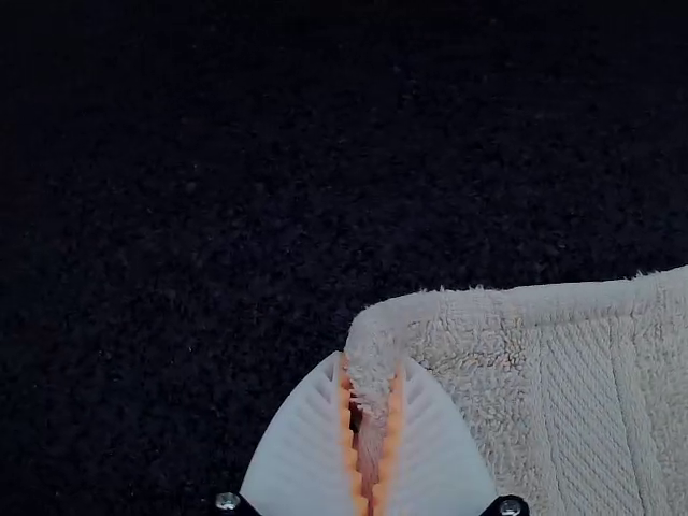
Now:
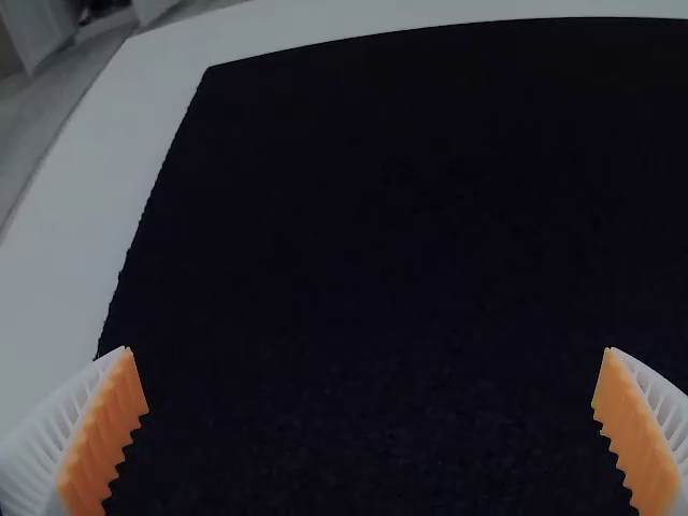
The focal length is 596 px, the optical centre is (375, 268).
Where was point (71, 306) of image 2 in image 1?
out of view
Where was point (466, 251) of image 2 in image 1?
[42, 67]
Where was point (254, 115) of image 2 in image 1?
out of view
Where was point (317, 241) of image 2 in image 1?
out of view
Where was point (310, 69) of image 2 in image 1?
out of view
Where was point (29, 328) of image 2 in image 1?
out of view
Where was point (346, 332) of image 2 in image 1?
out of view
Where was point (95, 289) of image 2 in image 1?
out of view
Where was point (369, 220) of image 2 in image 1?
out of view
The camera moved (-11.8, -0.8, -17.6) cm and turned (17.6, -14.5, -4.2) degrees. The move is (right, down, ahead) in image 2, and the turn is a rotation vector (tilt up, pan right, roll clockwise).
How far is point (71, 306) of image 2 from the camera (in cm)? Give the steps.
Same point in image 1: out of view, so can't triangulate
Estimated depth: about 41.9 cm
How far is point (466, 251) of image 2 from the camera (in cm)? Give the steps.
Same point in image 1: (42, 67)
Lens distortion: too large to triangulate
Estimated depth: about 36.4 cm
